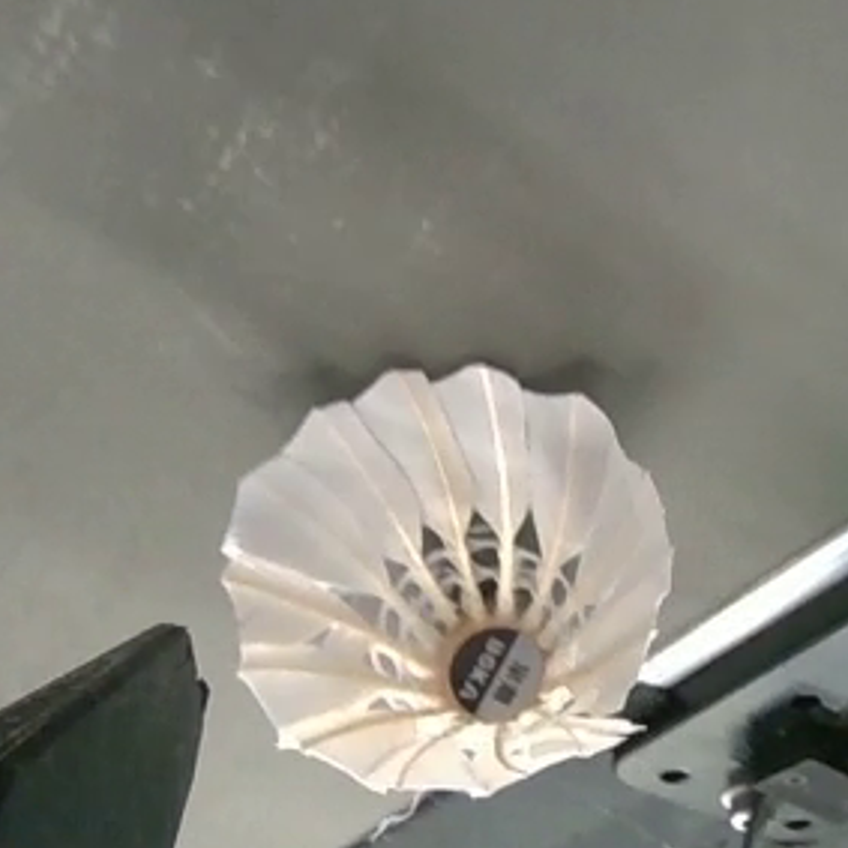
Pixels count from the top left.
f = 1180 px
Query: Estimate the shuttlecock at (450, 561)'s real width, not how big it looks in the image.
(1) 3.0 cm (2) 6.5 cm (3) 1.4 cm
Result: (2)
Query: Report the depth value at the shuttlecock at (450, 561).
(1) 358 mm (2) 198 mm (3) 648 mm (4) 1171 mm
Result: (2)
